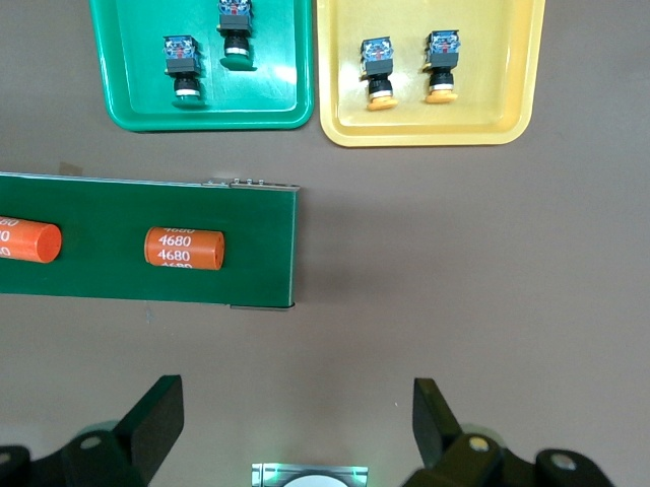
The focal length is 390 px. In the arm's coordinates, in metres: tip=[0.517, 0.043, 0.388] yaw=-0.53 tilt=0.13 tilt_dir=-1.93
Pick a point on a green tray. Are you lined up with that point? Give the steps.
Green tray: at (271, 96)
Spot straight below the gripper: (310, 219)
Gap right in the image ≈ -0.046 m
Gap up in the image ≈ 0.160 m
Image right, in the arm's axes = (cos(yaw), sin(yaw)) = (cos(-0.53), sin(-0.53)) = (0.863, -0.506)
Image up, in the arm's axes = (-sin(yaw), cos(yaw)) = (0.506, 0.863)
Move = gap right × image right + gap up × image up = -0.046 × (0.863, -0.506) + 0.160 × (0.506, 0.863) = (0.041, 0.161) m
Goal = tip + move = (0.517, 0.043) + (0.041, 0.161) = (0.558, 0.204) m
Distance to move = √(0.041² + 0.161²) = 0.166 m
Lined up (within 0.02 m)? 0.166 ≥ 0.02, so no
